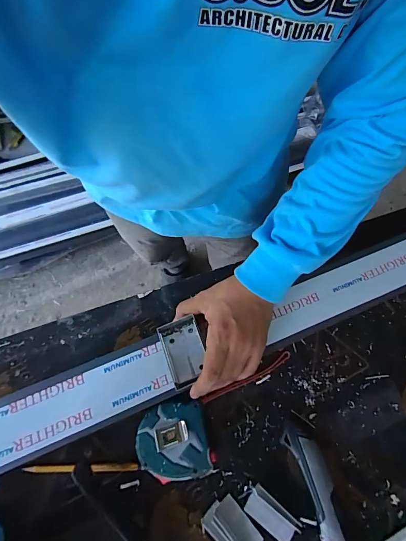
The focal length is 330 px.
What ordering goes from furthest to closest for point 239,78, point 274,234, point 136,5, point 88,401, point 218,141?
point 88,401 → point 274,234 → point 218,141 → point 239,78 → point 136,5

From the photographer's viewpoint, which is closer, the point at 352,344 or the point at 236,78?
the point at 236,78

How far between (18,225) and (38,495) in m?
0.971

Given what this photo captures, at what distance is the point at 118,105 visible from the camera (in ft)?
0.865

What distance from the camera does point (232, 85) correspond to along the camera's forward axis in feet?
0.798

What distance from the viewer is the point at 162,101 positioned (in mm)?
262

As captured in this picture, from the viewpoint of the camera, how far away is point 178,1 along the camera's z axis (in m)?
0.187

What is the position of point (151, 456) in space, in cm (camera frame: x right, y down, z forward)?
(-5.1, 20.0, 38.9)

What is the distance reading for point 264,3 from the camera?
0.184 m

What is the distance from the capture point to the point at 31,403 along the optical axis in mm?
415

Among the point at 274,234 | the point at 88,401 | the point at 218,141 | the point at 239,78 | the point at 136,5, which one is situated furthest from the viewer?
the point at 88,401

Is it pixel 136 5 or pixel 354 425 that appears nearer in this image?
pixel 136 5

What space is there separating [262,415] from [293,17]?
16.43 inches

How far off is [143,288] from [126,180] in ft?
3.203

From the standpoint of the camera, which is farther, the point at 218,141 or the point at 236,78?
the point at 218,141

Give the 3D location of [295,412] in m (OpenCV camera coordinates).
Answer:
(0.122, 0.179, 0.421)

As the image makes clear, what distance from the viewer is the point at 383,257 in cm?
44.2

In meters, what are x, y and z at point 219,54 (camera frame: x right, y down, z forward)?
(0.013, -0.153, 0.221)

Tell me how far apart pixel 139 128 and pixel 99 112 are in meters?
0.034

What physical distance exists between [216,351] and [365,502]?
0.840 feet

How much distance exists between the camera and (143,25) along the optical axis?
0.667ft

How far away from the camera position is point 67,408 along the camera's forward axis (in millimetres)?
410

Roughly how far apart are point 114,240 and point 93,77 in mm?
1196
